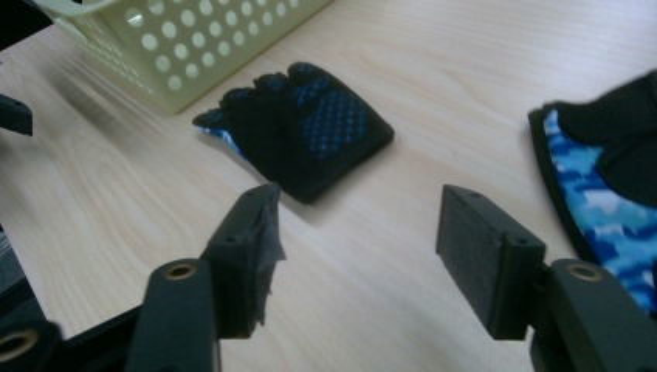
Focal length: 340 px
Operator: Estimate the camera's range to the spot at pixel [110, 228]. [cm] Use a full sentence.
Robot: The spot at pixel [110, 228] has a depth from the camera of 19.5 cm.
Operator: If you measured from the camera, would the black glove near [302, 123] or the spot at pixel [591, 323] be closer? Use a full sentence.
Robot: Between the black glove near [302, 123] and the spot at pixel [591, 323], the one that comes first in depth is the spot at pixel [591, 323].
Operator: From this vantage point, how far off is the spot at pixel [227, 101] (cm)? Use a full sentence.
Robot: Along the camera's viewing axis, the spot at pixel [227, 101] is 23.1 cm out.
Operator: The spot at pixel [329, 340] nearer to the lens than the spot at pixel [470, 22]?
Robot: yes
Operator: Which lies at a shorter distance from the camera: the spot at pixel [72, 165] or the spot at pixel [261, 129]? Use a full sentence.
Robot: Looking at the spot at pixel [72, 165] and the spot at pixel [261, 129], the camera sits closer to the spot at pixel [261, 129].
Operator: Using depth, how far is the black glove near [302, 123] from the spot at pixel [591, 323] (cm)? Use a full sentence.
Robot: The actual distance between the black glove near [302, 123] and the spot at pixel [591, 323] is close to 17.3 cm.
Operator: Report the point-to-point distance between the spot at pixel [329, 340] and the spot at pixel [261, 129]. [cm] Use a full sentence.
Robot: From the spot at pixel [329, 340] to the spot at pixel [261, 129] it is 12.4 cm.
Operator: How far is the spot at pixel [470, 22] located from the spot at pixel [110, 228] (cm)? Use a full sentence.
Robot: As the crow flies, the spot at pixel [470, 22] to the spot at pixel [110, 228] is 28.4 cm.
